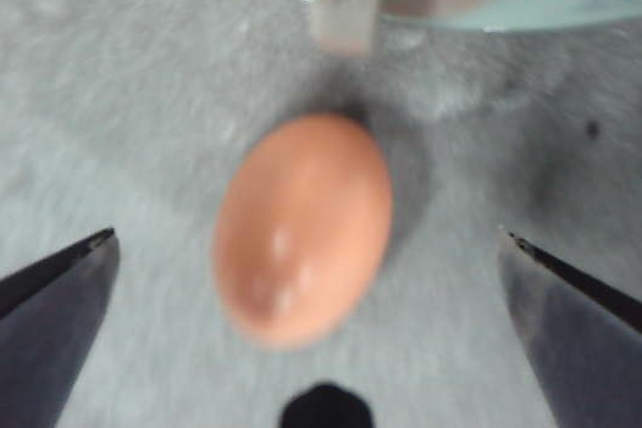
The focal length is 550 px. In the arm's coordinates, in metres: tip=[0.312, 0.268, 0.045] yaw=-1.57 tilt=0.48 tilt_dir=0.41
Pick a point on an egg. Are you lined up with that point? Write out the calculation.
Egg: pixel (304, 229)
Where the gripper would land: (319, 244)
Gap right in the image ≈ -0.002 m
Gap up in the image ≈ 0.004 m
Image right, in the arm's axes = (cos(yaw), sin(yaw)) = (cos(-1.57), sin(-1.57)) = (0.001, -1.000)
Image up, in the arm's axes = (-sin(yaw), cos(yaw)) = (1.000, 0.001)
Move = gap right × image right + gap up × image up = -0.002 × (0.001, -1.000) + 0.004 × (1.000, 0.001) = (0.004, 0.002) m
Goal = tip + move = (0.312, 0.268) + (0.004, 0.002) = (0.316, 0.270) m
Distance to move = √(0.004² + 0.002²) = 0.004 m
Lined up (within 0.02 m)? 0.004 < 0.02, so yes
